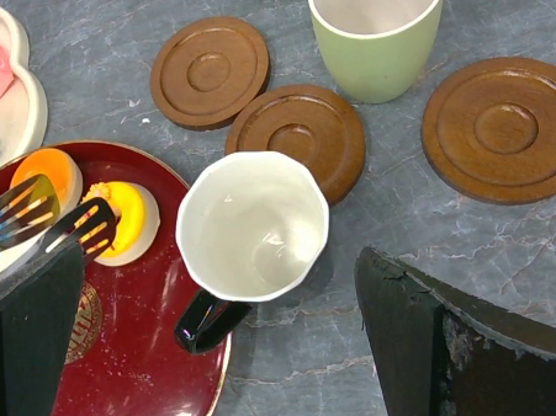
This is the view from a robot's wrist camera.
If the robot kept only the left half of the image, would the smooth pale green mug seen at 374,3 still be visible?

no

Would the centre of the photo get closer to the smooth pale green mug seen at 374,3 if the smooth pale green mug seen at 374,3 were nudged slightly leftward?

yes

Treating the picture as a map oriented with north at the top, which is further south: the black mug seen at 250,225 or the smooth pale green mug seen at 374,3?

the black mug

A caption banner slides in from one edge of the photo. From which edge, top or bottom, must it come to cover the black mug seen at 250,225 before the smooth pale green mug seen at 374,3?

bottom

